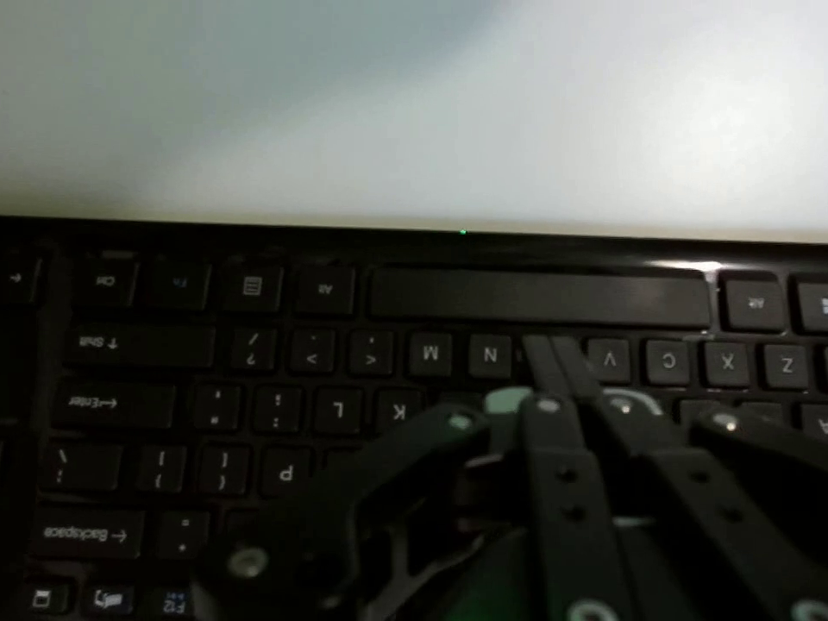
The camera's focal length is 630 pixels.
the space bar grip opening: 17 millimeters
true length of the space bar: 110 millimeters
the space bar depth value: 208 millimeters
